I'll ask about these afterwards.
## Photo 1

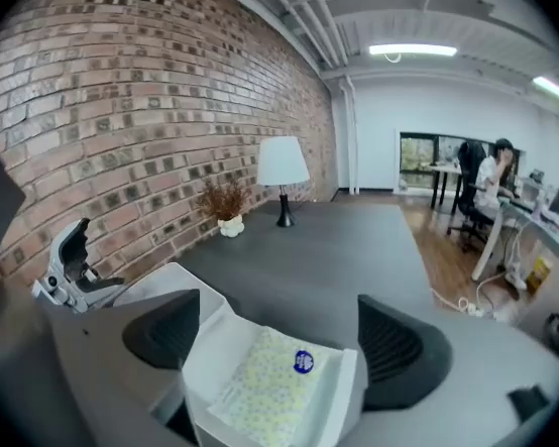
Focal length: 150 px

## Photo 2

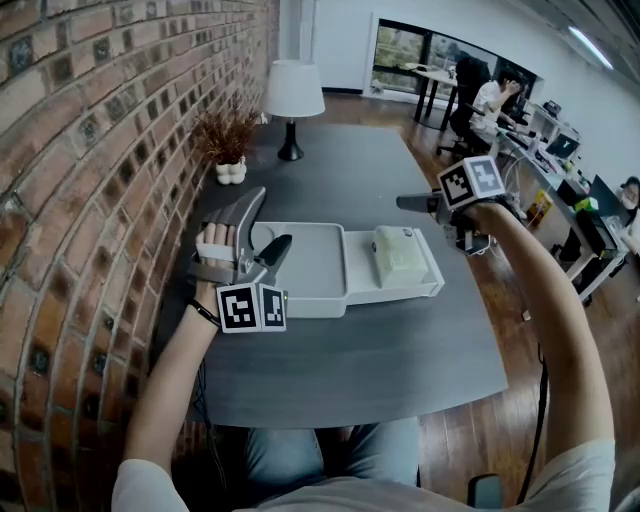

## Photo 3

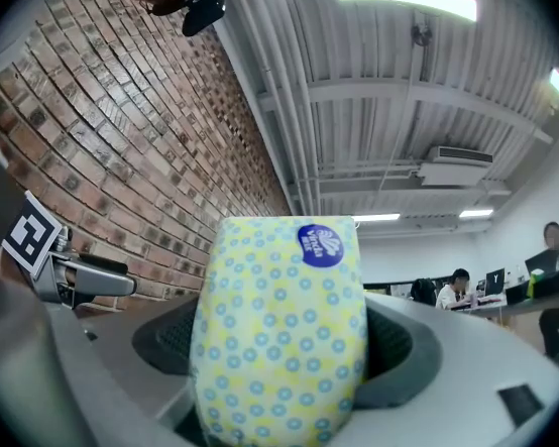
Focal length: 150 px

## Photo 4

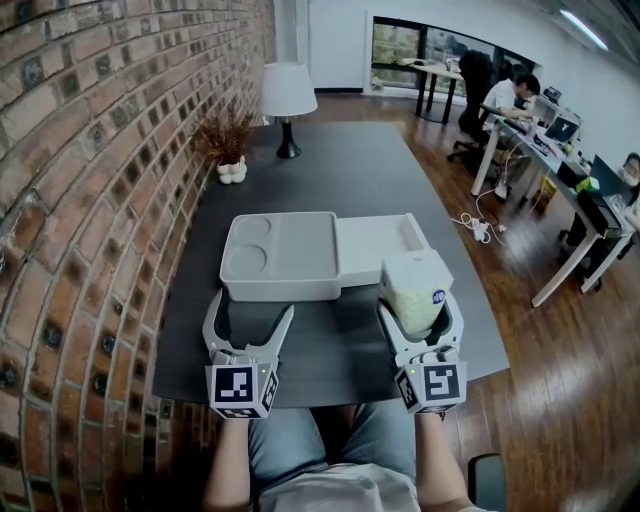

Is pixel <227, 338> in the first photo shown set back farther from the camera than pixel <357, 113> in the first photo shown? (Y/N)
N
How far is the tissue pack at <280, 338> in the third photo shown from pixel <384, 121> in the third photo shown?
About 255.9 cm, straight-line.
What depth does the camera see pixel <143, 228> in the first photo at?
42.8 cm or so.
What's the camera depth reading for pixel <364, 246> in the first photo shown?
Its depth is about 44.8 cm.
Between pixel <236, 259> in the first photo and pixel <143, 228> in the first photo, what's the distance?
About 35.7 cm, straight-line.
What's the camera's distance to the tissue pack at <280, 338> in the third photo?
About 5.4 cm from the camera.
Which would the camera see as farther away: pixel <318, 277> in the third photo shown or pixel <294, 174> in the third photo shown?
It would be pixel <294, 174> in the third photo shown.
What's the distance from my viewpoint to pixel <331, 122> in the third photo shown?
Around 180.6 cm.
